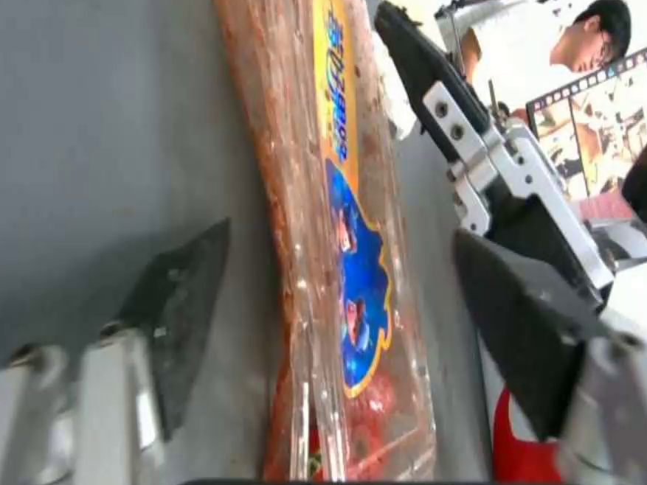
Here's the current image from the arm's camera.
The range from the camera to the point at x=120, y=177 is 0.109 meters.
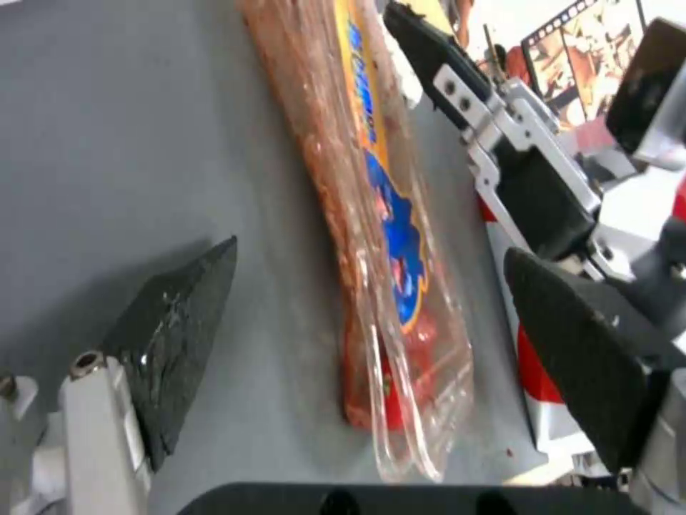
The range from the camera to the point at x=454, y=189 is 0.377 meters.
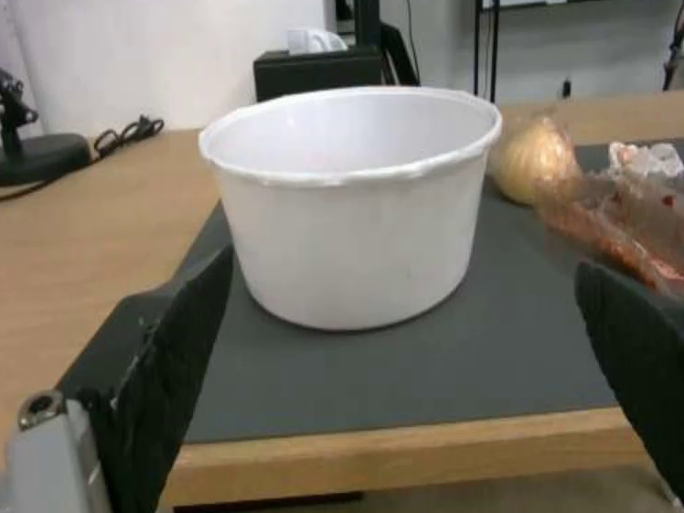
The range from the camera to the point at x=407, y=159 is 0.429 meters.
